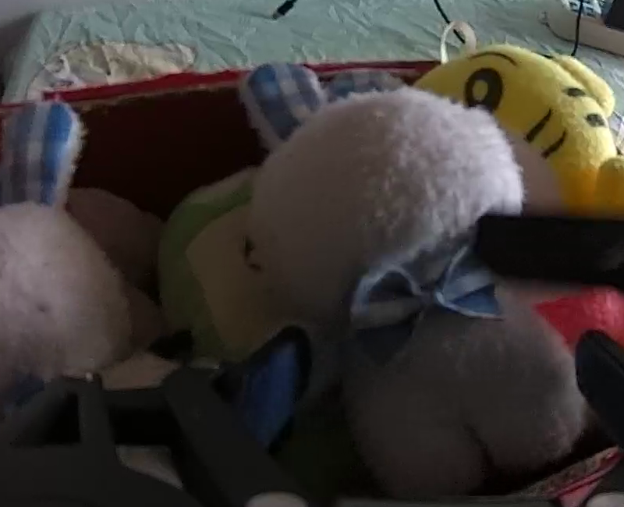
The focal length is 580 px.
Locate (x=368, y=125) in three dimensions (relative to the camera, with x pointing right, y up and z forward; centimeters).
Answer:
(1.4, 3.1, 14.0)

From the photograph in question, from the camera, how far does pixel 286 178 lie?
5.83 inches

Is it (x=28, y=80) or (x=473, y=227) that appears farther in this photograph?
(x=28, y=80)

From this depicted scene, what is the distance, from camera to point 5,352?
13.0 cm

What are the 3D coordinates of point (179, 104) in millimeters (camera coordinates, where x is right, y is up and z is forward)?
(-57, 60, 235)

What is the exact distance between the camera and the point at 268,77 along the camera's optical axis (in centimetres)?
19.7

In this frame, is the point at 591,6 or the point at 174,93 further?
the point at 591,6

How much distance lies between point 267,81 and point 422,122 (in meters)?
0.079

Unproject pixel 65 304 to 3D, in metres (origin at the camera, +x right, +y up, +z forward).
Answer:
(-0.064, -0.014, 0.139)

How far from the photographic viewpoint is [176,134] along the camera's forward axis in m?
0.245

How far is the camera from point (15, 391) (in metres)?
0.134

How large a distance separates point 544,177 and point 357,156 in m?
0.097

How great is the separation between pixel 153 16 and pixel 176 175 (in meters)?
0.353

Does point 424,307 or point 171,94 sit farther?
point 171,94

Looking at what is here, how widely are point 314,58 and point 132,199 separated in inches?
11.75

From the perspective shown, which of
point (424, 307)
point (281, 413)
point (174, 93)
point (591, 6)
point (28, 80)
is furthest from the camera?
point (591, 6)

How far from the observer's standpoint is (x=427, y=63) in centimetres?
25.4

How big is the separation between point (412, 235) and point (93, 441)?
8.6 centimetres

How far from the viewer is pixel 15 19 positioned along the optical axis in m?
0.540

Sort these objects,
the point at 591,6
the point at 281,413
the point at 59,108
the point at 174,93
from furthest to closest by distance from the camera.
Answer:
the point at 591,6
the point at 174,93
the point at 59,108
the point at 281,413

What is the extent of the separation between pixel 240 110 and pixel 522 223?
0.152 metres

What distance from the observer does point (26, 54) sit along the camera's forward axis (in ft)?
1.561

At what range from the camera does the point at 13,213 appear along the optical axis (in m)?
0.148
